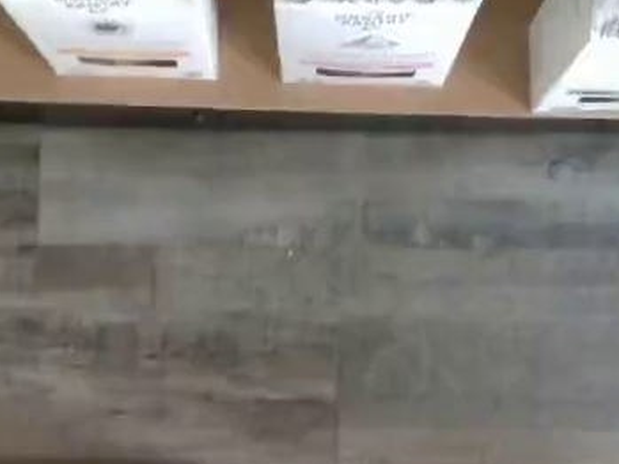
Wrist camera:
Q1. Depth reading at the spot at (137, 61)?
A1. 76.9 cm

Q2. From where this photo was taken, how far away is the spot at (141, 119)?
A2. 87.8 cm

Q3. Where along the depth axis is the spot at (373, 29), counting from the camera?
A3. 67.1 cm

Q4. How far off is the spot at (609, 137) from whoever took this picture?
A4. 87.8 cm

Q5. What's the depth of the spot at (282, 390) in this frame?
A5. 84.5 cm

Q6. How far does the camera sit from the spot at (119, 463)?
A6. 83.7 cm

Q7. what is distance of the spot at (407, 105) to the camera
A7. 81.2 cm

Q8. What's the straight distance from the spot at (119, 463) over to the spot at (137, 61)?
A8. 31.4 cm

